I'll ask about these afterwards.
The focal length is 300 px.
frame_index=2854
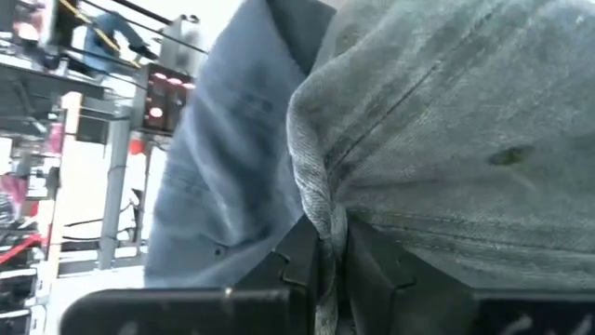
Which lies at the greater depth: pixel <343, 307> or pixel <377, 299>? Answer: pixel <343, 307>
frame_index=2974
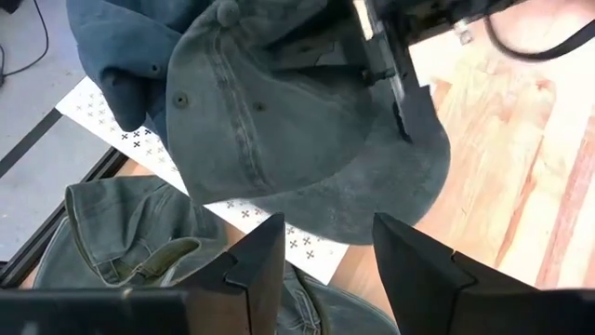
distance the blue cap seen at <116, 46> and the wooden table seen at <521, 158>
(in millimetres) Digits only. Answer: 480
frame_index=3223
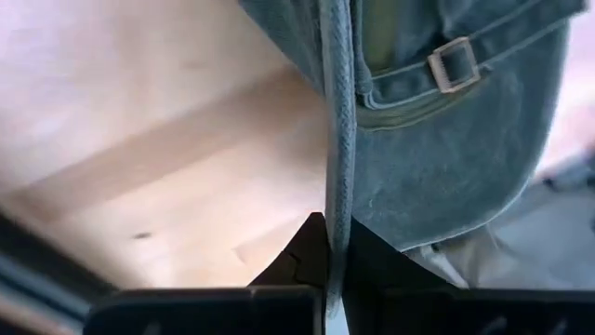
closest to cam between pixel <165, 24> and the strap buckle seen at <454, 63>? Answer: pixel <165, 24>
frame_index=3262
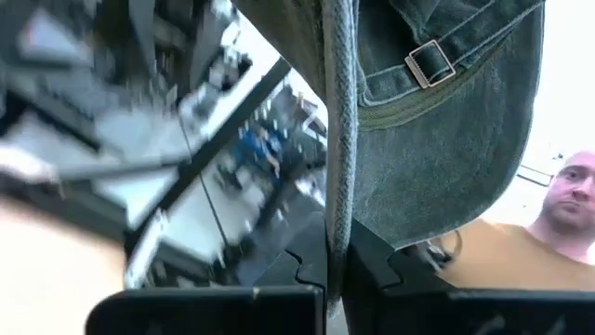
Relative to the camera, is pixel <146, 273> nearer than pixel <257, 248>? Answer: Yes
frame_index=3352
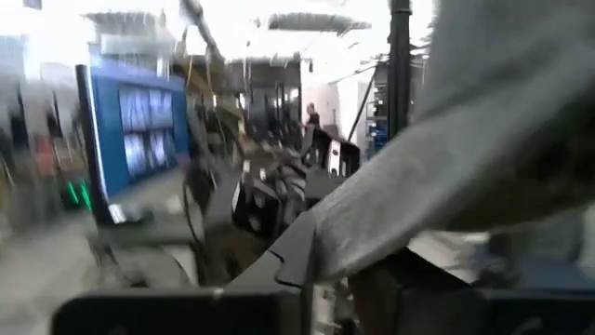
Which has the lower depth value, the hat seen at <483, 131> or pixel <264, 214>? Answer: hat seen at <483, 131>
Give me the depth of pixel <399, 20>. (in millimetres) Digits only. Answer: 525
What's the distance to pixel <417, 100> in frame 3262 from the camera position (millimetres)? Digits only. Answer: 154
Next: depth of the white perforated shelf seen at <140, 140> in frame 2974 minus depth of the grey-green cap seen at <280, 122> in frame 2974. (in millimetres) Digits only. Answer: 76
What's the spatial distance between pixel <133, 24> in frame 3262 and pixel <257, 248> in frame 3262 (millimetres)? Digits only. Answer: 682
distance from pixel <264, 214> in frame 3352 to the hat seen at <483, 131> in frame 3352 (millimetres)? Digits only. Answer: 176
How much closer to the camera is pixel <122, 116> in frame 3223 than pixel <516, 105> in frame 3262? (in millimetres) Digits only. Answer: 40
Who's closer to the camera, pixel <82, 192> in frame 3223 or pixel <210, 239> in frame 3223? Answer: pixel <82, 192> in frame 3223
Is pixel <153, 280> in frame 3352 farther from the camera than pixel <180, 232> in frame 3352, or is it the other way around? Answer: pixel <153, 280> in frame 3352
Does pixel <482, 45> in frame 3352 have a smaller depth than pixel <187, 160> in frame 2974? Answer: Yes
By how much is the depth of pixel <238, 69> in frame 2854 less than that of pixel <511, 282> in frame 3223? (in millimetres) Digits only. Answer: 117
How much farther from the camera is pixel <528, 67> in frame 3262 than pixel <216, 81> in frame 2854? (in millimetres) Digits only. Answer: 29
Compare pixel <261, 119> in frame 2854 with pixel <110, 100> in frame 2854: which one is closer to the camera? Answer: pixel <261, 119> in frame 2854
